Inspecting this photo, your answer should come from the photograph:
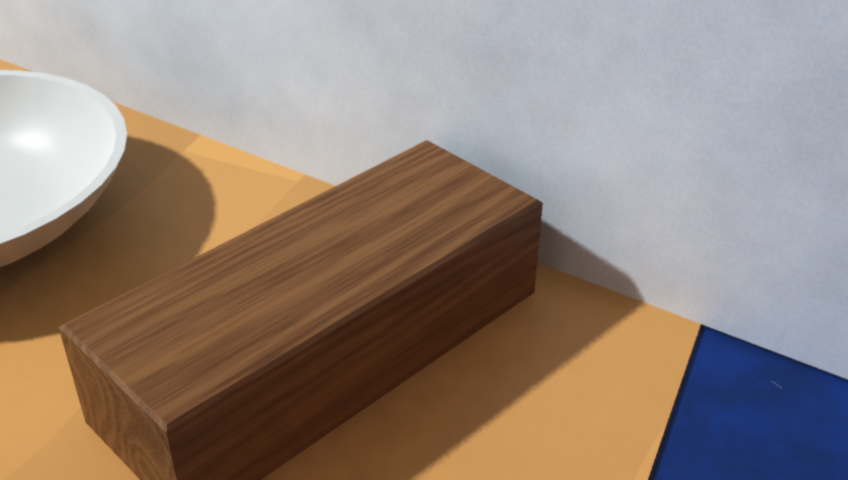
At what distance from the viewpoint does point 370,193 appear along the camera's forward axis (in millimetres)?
242

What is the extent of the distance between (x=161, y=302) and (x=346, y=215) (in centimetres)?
4.8

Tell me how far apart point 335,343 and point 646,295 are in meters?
0.089

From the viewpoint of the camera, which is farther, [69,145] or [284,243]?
[69,145]

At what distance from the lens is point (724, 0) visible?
0.204 m

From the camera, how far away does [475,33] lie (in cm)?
24.2

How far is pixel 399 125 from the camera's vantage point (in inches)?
10.68

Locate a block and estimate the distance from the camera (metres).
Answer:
(303, 318), 0.206 metres

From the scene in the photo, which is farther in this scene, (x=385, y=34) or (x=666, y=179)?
(x=385, y=34)

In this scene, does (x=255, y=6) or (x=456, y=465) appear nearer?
(x=456, y=465)

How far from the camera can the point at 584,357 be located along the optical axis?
9.46 inches

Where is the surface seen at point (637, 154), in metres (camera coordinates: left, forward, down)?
(-0.050, 0.235, -0.020)

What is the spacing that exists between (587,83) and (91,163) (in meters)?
0.143

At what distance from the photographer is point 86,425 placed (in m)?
0.222

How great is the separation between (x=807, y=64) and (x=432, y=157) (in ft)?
0.304

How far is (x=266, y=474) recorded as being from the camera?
0.210 metres

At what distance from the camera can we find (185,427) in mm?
185

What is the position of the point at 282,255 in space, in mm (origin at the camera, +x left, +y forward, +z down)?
(31, 223, 3)
